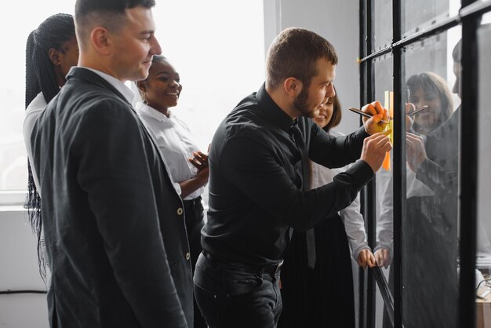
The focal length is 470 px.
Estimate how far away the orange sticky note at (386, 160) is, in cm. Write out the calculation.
Opposite edges: (388, 151), (385, 170)
Real size ≈ 5.2 cm
Size in the image = √((388 - 385)² + (170 - 151)²) = 19 px
Depth = focal length · real size / size in the image = 470 · 5.2 / 19 = 128.6 cm
